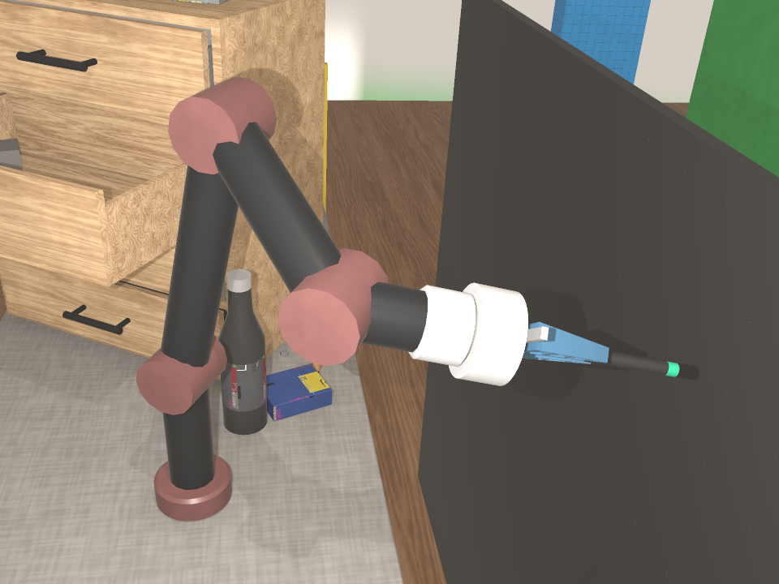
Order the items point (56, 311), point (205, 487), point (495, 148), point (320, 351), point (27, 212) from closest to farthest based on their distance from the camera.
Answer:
point (320, 351)
point (27, 212)
point (205, 487)
point (56, 311)
point (495, 148)

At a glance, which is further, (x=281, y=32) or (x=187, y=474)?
(x=281, y=32)

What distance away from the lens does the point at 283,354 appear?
1.235 meters

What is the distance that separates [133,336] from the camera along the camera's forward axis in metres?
1.188

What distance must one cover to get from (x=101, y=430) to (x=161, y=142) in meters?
0.402

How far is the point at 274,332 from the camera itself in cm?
123.6

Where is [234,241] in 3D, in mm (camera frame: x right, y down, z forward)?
(-207, -68, 1057)

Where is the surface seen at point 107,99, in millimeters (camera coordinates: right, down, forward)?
(-360, -246, 1008)

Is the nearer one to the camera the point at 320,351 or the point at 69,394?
the point at 320,351

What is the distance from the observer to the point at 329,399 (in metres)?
1.129

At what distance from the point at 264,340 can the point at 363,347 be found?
188.0 cm

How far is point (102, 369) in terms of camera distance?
118.2 centimetres

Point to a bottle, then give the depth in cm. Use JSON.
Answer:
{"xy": [243, 360], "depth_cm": 101.0}

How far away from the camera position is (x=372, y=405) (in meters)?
2.599

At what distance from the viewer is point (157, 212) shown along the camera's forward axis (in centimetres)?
91.9

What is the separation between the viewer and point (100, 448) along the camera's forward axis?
40.64 inches

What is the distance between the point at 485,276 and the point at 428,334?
3.086 ft

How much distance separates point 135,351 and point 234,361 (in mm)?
270

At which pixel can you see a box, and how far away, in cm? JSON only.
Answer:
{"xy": [296, 392], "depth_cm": 111.4}
